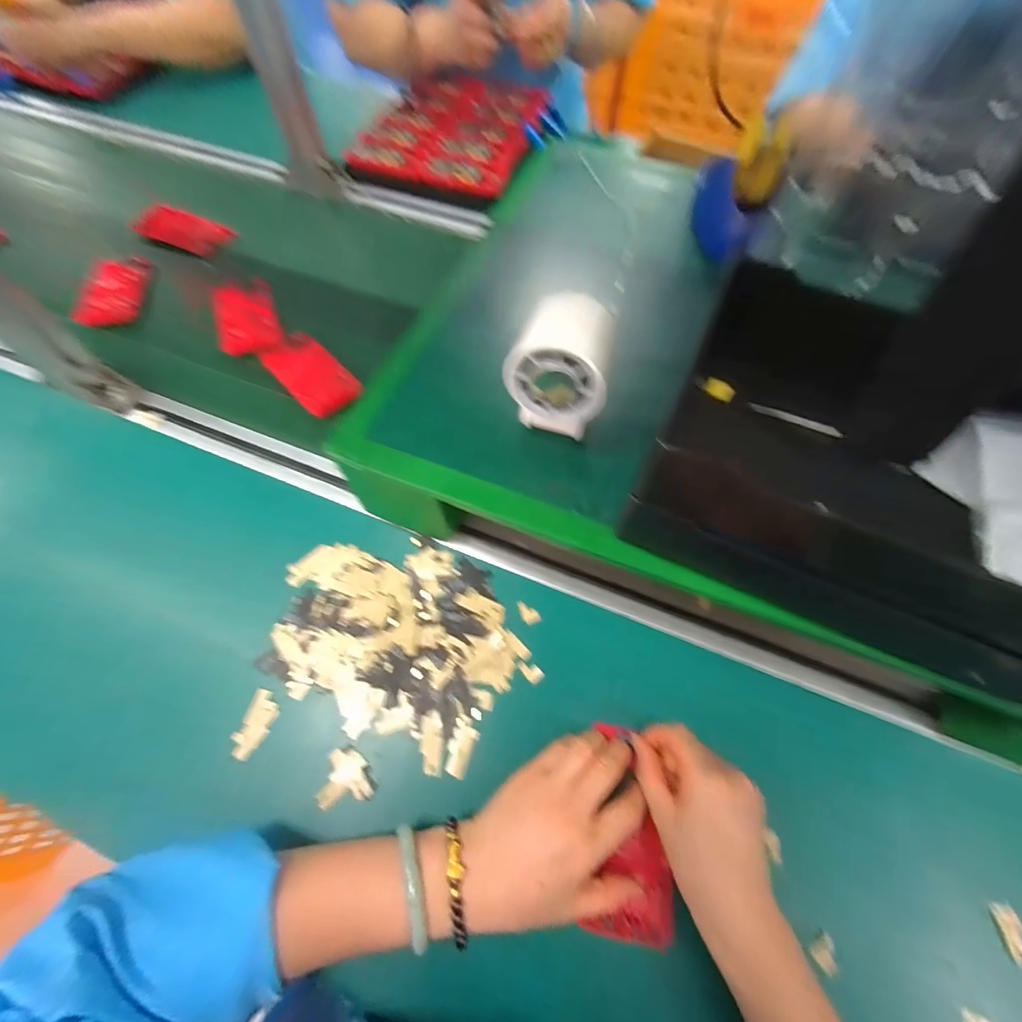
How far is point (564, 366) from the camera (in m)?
0.278
